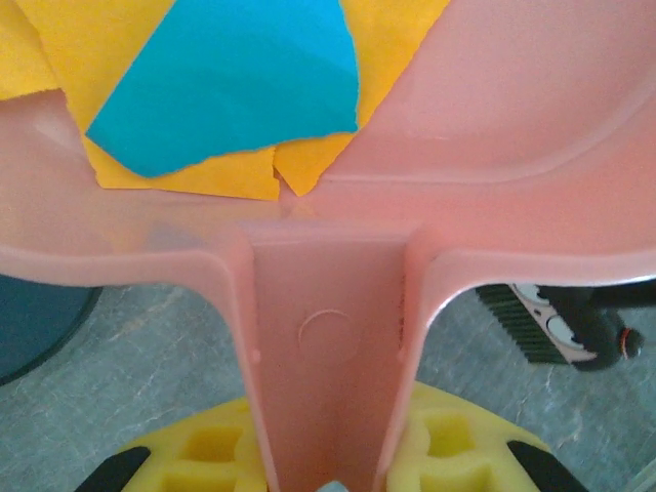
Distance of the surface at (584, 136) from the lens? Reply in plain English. 76 mm.
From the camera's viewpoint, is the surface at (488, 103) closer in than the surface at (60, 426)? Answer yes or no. Yes
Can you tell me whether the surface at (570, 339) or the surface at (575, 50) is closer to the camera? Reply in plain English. The surface at (575, 50) is in front.
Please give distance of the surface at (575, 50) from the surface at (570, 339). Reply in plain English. roughly 347 mm
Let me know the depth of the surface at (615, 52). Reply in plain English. Around 72 mm.
